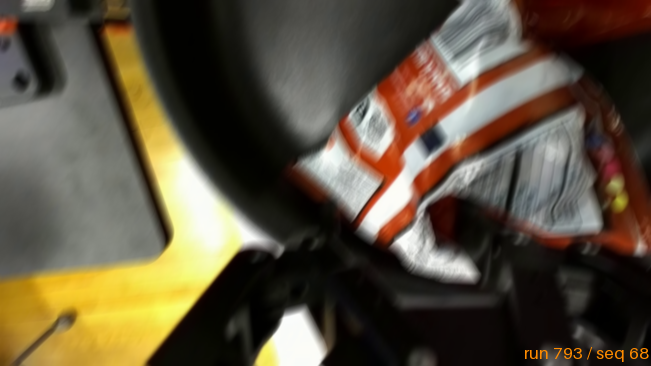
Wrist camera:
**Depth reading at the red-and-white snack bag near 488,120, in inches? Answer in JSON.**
{"value_in": 5.5}

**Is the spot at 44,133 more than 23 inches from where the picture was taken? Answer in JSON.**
{"value": false}

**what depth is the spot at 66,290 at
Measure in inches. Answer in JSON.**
{"value_in": 56.5}

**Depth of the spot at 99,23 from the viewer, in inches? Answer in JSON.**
{"value_in": 10.2}

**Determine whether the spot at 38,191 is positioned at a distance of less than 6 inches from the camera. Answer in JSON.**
{"value": false}

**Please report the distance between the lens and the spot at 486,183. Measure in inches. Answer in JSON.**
{"value_in": 5.9}

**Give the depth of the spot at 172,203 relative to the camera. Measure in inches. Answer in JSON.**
{"value_in": 49.4}

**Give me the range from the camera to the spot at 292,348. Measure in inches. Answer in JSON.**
{"value_in": 11.2}

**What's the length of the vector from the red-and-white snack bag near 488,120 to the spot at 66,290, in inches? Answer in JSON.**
{"value_in": 68.3}

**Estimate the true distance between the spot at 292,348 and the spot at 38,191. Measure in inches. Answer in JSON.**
{"value_in": 9.6}

